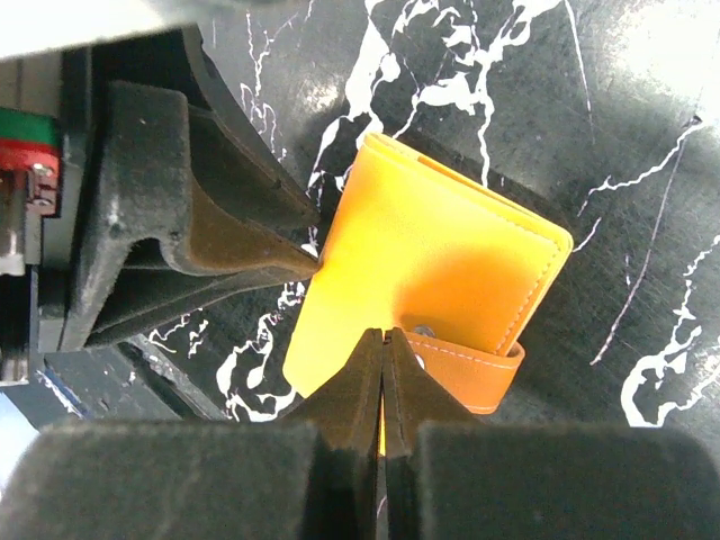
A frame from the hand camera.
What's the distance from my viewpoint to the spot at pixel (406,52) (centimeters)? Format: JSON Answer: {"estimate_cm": 16.0}
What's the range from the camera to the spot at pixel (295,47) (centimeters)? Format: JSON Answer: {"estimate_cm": 18.0}
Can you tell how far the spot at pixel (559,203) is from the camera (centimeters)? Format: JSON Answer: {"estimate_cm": 14.8}
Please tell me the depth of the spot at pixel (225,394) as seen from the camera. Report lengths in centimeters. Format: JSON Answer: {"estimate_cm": 25.0}
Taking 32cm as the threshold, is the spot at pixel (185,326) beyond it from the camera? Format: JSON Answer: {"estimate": false}
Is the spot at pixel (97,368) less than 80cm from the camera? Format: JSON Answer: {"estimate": true}
